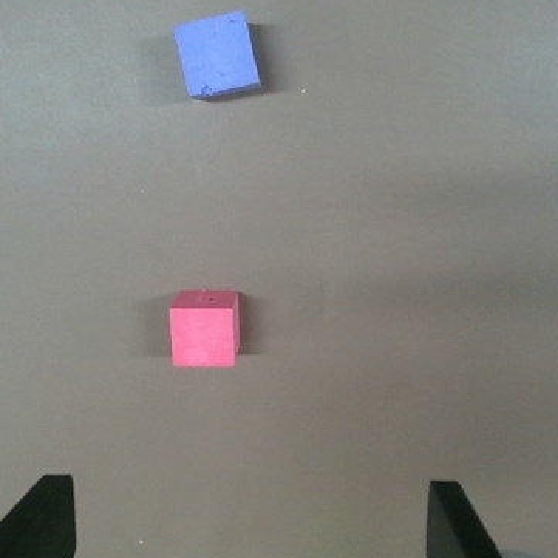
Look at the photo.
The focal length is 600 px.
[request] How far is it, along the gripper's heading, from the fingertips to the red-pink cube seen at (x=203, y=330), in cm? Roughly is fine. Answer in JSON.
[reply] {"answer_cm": 40}
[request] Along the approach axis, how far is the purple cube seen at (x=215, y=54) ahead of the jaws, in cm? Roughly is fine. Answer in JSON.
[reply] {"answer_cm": 36}
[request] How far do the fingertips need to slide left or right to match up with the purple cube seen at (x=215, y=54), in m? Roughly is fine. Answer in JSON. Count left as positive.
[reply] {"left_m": 0.05}
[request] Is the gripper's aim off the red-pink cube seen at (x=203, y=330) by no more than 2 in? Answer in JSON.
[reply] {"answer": false}
